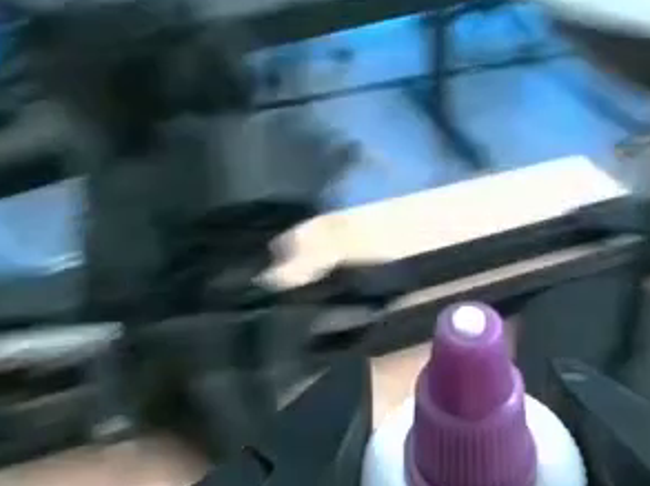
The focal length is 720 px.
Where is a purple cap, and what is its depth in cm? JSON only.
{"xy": [469, 460], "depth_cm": 7.7}
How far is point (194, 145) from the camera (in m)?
0.270
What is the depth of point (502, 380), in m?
0.076
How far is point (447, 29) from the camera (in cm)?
277.4
